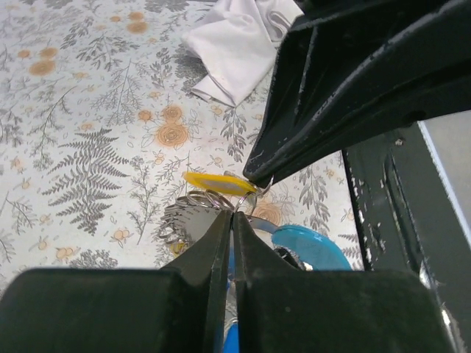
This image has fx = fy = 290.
Prompt: depth from camera for the yellow key at x=223, y=184
(in mm) A rough figure will do.
Response: 155

Prompt: Tell me the sideways offset of the yellow key at x=223, y=184 relative to the end effector. (in mm) A rough figure will do.
Response: left by 4

